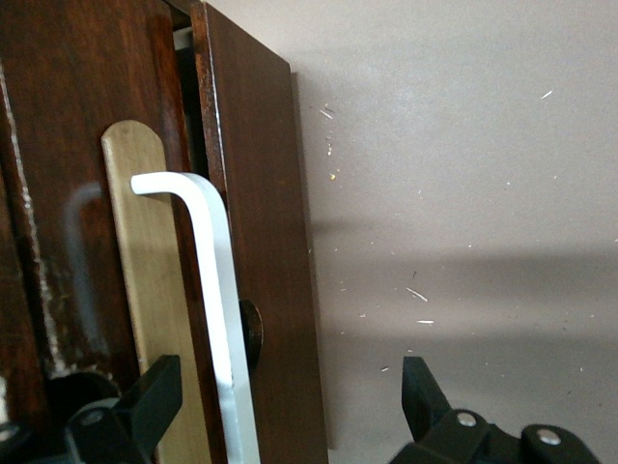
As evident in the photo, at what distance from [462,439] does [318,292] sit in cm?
20.1

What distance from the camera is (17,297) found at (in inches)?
4.25

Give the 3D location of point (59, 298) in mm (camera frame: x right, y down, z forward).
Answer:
(-80, 20, 117)

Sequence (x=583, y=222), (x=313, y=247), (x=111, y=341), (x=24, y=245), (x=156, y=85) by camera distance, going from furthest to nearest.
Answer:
(x=313, y=247), (x=583, y=222), (x=156, y=85), (x=111, y=341), (x=24, y=245)

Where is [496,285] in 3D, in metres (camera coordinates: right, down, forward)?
(0.122, 0.033, 0.247)

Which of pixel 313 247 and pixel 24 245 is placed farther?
pixel 313 247

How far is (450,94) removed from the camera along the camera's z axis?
0.239 metres

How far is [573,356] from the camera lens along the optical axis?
9.37 inches

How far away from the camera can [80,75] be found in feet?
0.417

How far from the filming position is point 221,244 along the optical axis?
14.0 centimetres

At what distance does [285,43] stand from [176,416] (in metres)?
0.246

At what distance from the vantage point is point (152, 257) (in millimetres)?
145

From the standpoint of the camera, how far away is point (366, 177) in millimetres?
264

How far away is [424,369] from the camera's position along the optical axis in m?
0.138

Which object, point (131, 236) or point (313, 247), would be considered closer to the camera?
point (131, 236)

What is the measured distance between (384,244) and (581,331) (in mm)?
134

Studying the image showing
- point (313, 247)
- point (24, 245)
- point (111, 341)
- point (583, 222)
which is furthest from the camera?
point (313, 247)

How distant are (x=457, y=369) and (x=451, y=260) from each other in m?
0.079

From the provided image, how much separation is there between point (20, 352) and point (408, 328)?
0.226 meters

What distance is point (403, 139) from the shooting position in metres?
0.252

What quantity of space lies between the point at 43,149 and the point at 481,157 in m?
0.229

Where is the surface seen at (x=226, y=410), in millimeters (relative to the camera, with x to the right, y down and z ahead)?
(-33, 68, 145)

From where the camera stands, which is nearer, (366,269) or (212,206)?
(212,206)
